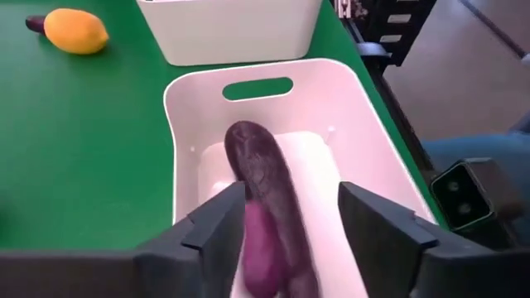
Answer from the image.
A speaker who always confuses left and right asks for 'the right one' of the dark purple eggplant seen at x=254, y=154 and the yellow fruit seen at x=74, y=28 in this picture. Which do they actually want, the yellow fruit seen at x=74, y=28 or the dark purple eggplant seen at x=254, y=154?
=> the yellow fruit
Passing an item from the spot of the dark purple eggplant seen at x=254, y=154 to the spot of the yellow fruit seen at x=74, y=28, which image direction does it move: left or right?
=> left
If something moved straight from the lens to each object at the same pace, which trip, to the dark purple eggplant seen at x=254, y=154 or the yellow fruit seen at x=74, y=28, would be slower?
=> the yellow fruit
